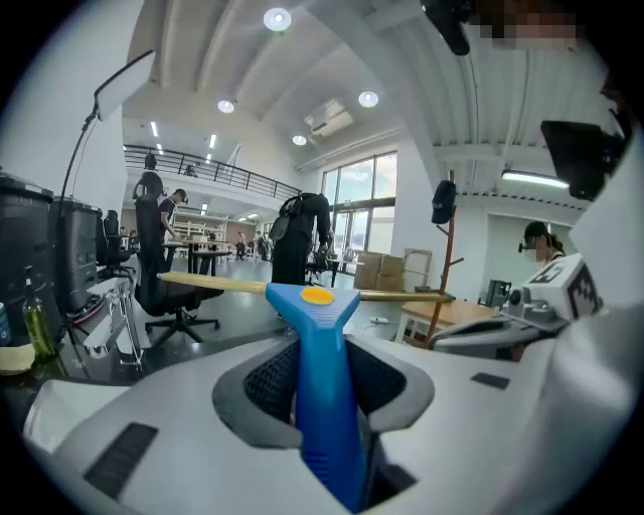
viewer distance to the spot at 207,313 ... 140 centimeters
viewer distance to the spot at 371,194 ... 477 centimeters
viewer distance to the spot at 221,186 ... 466 centimeters
